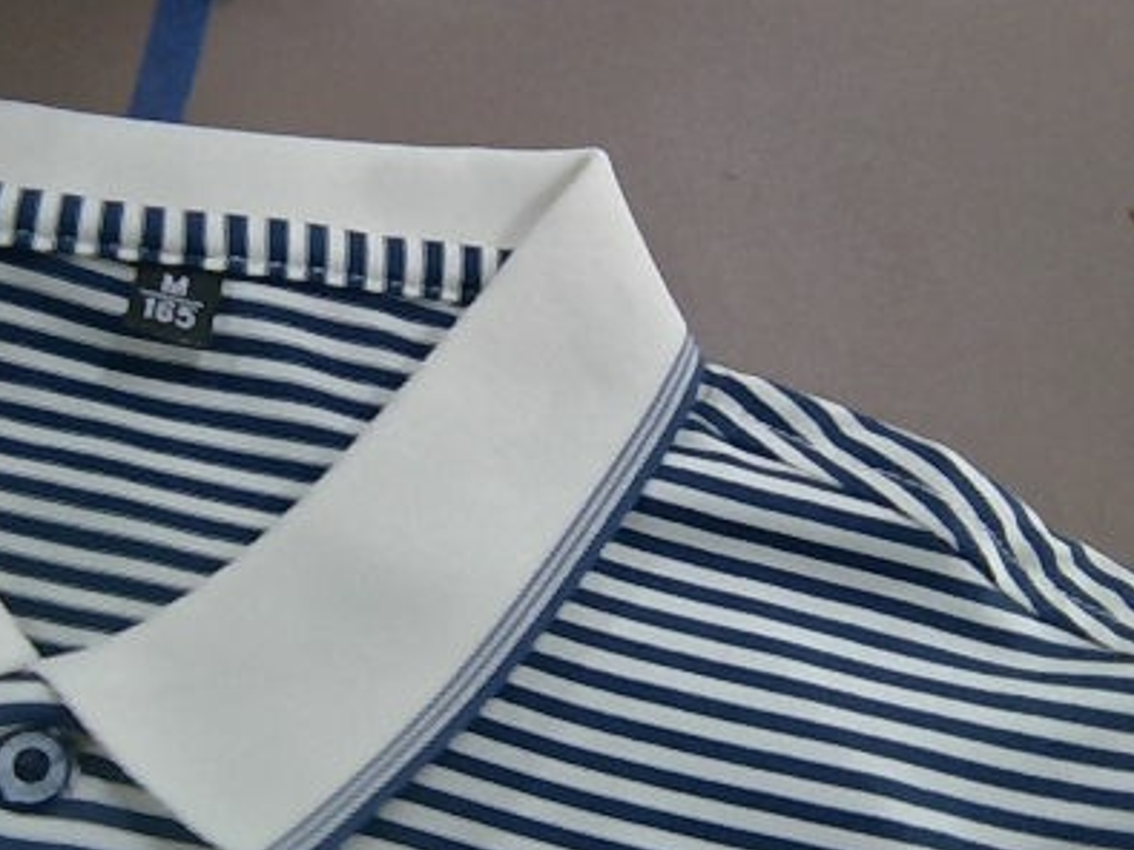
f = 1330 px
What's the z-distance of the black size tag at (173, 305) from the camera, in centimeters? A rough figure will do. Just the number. 22
